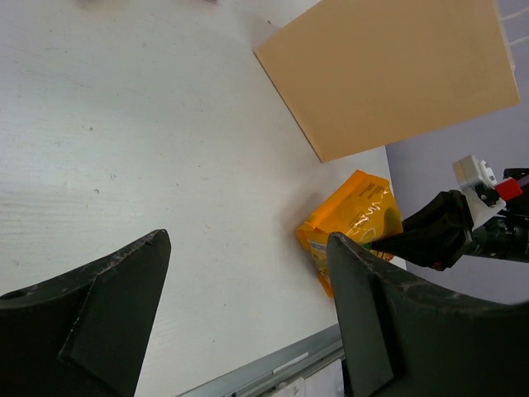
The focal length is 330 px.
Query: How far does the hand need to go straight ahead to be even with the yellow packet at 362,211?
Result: Looks like 0.172 m.
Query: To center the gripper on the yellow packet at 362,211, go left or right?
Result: Right, that's it.
